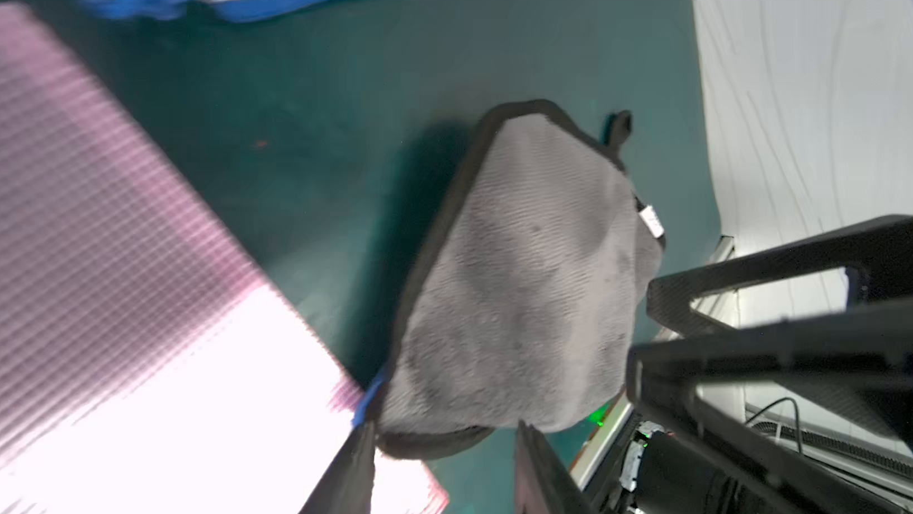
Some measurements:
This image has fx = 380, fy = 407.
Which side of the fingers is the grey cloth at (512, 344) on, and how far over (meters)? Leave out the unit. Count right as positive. +0.027
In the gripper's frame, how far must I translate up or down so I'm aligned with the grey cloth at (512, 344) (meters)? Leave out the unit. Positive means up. -0.025
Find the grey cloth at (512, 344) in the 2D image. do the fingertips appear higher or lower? lower
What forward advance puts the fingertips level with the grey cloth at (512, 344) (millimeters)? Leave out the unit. 67
